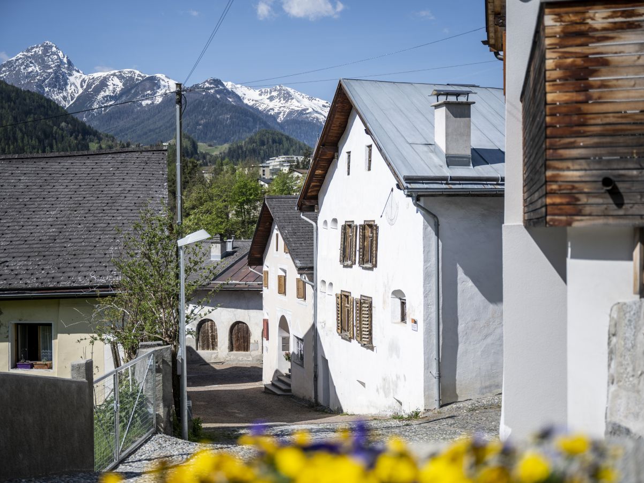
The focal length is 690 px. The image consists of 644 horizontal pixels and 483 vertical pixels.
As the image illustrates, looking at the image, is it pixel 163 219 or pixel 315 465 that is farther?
pixel 163 219

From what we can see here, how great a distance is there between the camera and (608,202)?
19.4 ft

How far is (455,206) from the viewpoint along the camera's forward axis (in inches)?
613

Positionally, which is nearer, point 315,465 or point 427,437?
point 315,465

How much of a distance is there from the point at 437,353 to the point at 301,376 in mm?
10382

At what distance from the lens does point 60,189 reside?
16.3 m

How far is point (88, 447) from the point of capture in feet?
28.0

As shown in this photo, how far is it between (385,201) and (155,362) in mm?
8151

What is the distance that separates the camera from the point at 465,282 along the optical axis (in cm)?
1566

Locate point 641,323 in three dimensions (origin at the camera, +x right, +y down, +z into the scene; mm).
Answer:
(2516, 646, 5463)

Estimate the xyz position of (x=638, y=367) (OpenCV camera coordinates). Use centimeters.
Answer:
(247, 98, 541)

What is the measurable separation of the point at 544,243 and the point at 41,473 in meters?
6.40

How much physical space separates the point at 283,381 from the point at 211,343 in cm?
1018

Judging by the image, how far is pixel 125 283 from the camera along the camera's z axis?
41.3 feet

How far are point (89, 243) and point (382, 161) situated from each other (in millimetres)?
7333

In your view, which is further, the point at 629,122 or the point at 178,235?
the point at 178,235

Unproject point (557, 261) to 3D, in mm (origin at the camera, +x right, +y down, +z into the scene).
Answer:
(2824, 241, 8284)

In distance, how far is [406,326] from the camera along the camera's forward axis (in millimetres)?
16274

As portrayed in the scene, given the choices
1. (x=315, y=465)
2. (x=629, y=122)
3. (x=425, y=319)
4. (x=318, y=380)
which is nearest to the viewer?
(x=315, y=465)

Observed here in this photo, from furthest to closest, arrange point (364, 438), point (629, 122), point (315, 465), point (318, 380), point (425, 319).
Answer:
point (318, 380)
point (425, 319)
point (629, 122)
point (364, 438)
point (315, 465)

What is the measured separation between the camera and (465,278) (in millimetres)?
15656

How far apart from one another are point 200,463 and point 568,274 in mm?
4948

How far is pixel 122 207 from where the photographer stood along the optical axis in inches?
607
